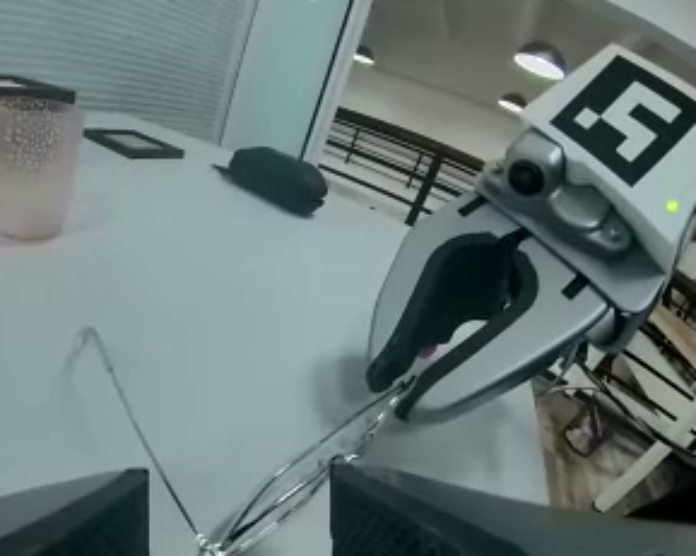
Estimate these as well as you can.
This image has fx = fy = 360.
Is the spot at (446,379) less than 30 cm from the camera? yes
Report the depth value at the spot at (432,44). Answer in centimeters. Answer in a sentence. From the lens, the spot at (432,44) is about 449.1 cm away.
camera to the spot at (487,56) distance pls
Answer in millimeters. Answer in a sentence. Looking through the camera, the spot at (487,56) is about 4351 mm away.
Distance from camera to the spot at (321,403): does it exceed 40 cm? no
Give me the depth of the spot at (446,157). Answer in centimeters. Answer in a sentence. The distance between the lens and the spot at (446,157) is 250.6 cm.
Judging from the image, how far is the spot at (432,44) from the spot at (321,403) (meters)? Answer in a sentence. In the real scene, the spot at (432,44) and the spot at (321,403) are separated by 5.441 m, point to point.
